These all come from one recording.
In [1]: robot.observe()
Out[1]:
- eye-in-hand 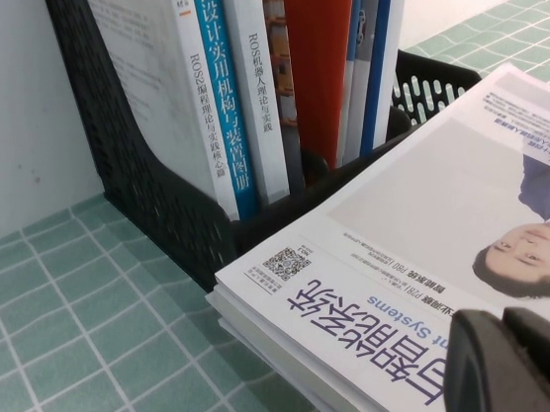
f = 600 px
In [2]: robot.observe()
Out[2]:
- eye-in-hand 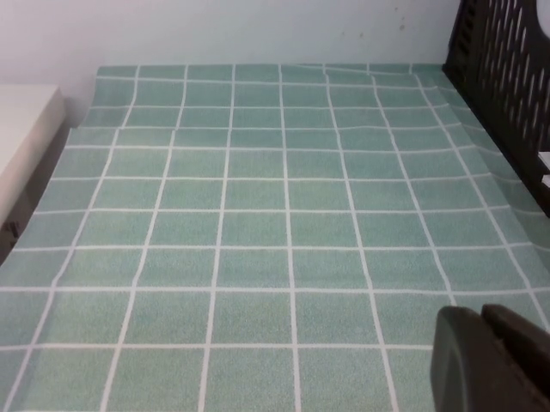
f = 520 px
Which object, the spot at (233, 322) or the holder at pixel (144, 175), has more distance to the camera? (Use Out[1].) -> the holder at pixel (144, 175)
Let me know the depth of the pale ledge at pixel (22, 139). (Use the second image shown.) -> about 48.1cm
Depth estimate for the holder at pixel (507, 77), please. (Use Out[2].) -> about 45.1cm
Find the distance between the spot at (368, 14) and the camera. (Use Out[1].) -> about 39.5cm
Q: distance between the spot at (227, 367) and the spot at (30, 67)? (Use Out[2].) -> about 43.9cm
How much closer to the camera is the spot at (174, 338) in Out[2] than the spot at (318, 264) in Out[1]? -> 5.7cm
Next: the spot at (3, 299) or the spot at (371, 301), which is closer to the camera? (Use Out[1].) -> the spot at (371, 301)
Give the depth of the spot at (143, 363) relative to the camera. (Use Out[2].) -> about 28.0cm
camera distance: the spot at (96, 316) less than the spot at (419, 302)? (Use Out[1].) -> nope
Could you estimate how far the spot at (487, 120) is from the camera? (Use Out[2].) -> about 48.6cm
